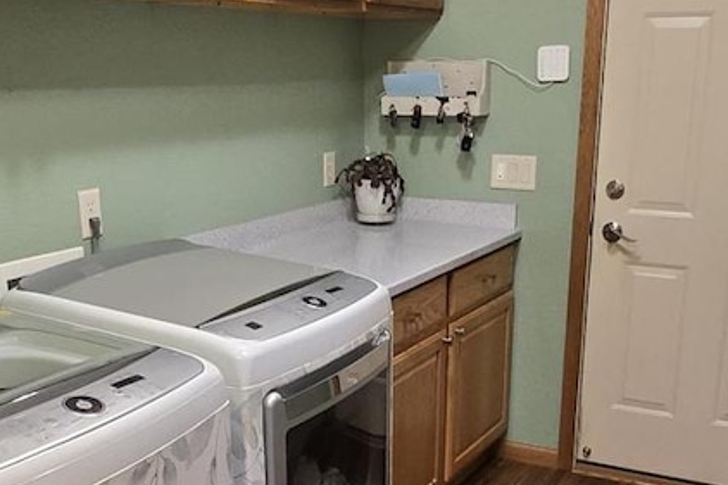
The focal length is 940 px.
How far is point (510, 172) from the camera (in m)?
3.299
